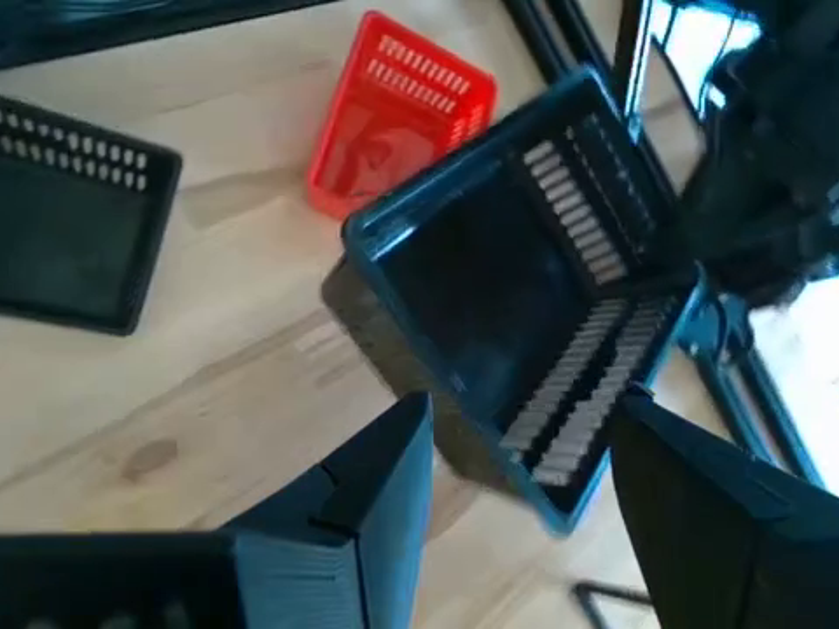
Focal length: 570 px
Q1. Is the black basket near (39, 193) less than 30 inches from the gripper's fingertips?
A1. yes

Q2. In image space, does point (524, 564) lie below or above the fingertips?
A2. below

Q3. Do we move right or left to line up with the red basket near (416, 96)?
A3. left

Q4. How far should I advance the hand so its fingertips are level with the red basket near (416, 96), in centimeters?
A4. 40 centimeters

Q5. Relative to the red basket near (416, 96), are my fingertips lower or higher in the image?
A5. lower

